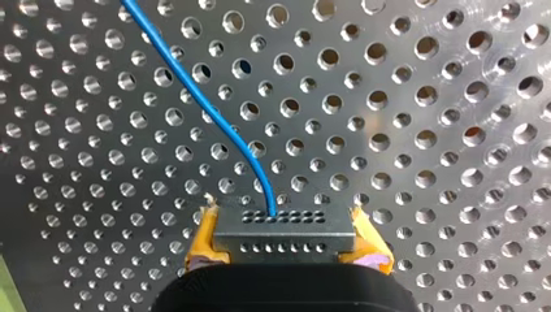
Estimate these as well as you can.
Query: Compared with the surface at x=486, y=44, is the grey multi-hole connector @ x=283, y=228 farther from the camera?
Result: Nope.
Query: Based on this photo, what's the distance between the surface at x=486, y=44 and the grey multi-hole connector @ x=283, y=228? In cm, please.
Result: Roughly 11.6 cm.
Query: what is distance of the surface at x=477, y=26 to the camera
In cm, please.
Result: Roughly 15.6 cm.
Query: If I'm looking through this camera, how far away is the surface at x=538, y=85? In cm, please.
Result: Roughly 16.1 cm.
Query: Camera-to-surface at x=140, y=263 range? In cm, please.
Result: Roughly 24.9 cm.
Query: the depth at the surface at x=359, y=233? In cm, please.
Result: Roughly 11.8 cm.
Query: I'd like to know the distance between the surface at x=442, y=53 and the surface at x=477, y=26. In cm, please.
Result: Roughly 1.6 cm.
